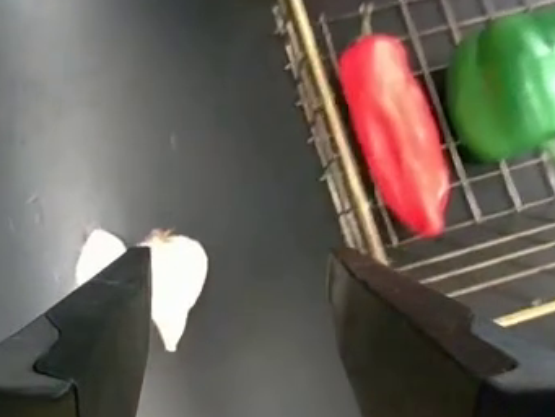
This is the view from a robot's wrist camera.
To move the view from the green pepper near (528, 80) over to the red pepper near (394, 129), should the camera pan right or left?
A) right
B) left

B

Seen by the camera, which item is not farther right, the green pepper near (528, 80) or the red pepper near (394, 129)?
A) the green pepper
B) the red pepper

B

